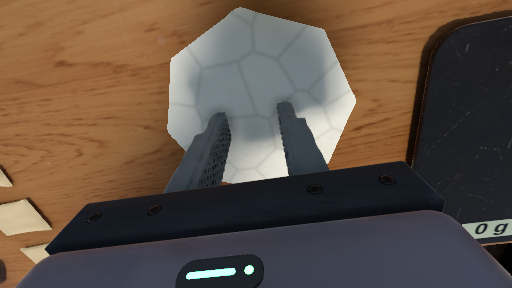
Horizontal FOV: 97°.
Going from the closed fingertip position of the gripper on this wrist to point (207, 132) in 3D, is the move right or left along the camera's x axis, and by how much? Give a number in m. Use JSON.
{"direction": "left", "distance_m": 0.029}

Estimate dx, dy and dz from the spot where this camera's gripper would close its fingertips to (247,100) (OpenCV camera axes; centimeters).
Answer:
(-0.5, -1.7, 0.3)

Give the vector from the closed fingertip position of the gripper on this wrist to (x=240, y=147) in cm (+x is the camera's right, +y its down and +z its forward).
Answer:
(-1.2, 2.1, 2.3)

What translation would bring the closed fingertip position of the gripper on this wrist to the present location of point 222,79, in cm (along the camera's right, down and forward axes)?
(-2.4, -3.2, -0.5)

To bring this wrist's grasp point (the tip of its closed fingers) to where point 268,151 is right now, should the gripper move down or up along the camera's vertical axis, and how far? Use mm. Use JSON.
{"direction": "down", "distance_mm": 25}

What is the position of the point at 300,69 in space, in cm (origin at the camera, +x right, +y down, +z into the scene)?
(3.4, -5.7, 17.5)

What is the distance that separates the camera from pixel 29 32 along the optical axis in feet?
0.54

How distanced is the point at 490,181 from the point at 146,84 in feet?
1.00

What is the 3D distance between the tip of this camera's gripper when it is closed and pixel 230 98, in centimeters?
2.7

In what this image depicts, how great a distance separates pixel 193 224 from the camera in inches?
2.54

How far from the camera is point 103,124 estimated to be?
200 millimetres

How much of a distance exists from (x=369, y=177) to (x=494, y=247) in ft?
6.95

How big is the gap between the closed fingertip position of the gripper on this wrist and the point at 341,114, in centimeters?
7.5

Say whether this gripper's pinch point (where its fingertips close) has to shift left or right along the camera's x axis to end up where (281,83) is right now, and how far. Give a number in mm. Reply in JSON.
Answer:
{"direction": "right", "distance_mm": 22}

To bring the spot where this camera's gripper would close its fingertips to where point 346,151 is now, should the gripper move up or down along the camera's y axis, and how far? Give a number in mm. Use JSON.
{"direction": "down", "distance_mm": 25}

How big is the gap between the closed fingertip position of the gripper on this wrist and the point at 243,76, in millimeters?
36

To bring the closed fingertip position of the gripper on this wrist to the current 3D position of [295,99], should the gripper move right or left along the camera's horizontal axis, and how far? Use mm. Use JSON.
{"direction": "right", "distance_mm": 34}

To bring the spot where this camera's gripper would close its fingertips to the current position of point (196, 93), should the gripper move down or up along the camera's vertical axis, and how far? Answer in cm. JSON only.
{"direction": "up", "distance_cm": 2.2}

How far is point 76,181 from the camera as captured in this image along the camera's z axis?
0.753ft

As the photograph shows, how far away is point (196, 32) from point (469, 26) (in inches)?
7.05
